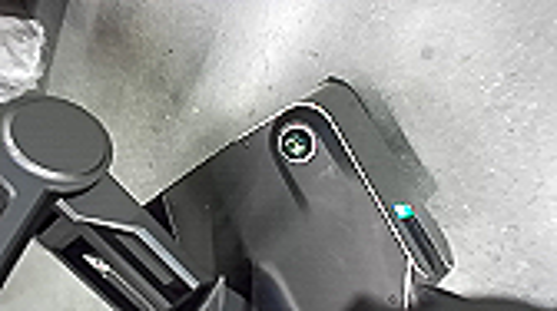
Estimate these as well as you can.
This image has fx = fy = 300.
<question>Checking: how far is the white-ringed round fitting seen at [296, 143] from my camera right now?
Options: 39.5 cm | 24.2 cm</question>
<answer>39.5 cm</answer>
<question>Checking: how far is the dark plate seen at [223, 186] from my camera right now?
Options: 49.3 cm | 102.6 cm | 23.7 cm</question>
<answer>49.3 cm</answer>
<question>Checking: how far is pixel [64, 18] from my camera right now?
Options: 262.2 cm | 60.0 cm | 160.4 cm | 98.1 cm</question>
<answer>98.1 cm</answer>
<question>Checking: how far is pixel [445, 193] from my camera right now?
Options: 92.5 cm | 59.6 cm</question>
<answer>59.6 cm</answer>
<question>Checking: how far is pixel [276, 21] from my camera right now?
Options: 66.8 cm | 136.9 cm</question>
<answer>66.8 cm</answer>
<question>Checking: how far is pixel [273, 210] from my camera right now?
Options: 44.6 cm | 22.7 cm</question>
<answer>44.6 cm</answer>
